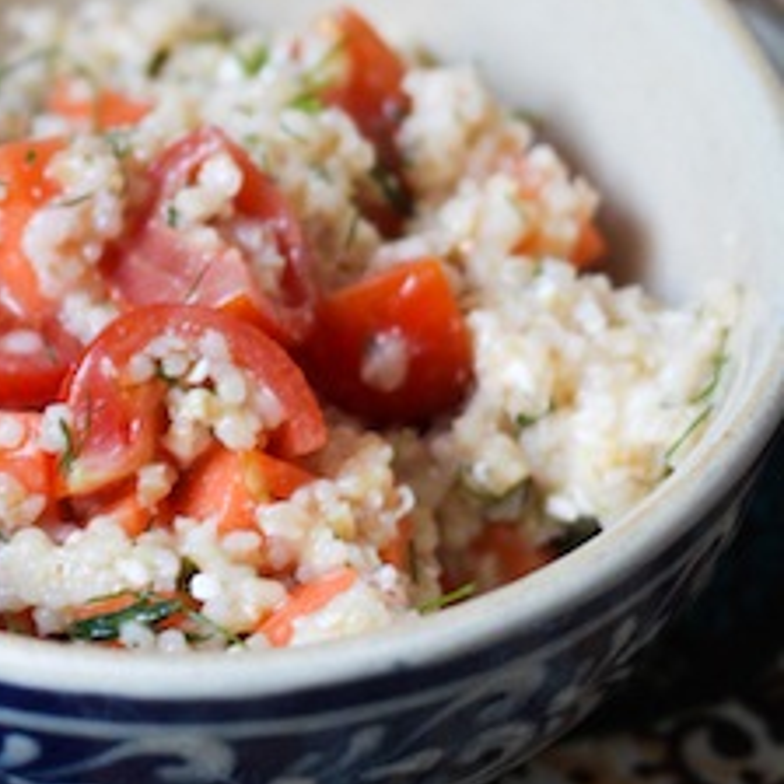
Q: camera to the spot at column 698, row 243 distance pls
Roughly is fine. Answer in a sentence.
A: From the viewpoint of this photo, the spot at column 698, row 243 is 0.44m away.
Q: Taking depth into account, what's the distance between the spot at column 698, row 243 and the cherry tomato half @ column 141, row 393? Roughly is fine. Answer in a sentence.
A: Taking depth into account, the spot at column 698, row 243 and the cherry tomato half @ column 141, row 393 are 0.08m apart.
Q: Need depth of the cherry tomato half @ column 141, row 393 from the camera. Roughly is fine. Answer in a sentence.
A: The camera is separated from the cherry tomato half @ column 141, row 393 by 0.40m.
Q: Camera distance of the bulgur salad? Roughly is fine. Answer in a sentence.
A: Looking through the camera, the bulgur salad is about 0.40m away.
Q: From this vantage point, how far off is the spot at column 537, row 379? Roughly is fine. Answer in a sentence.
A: From the lens, the spot at column 537, row 379 is about 0.41m away.
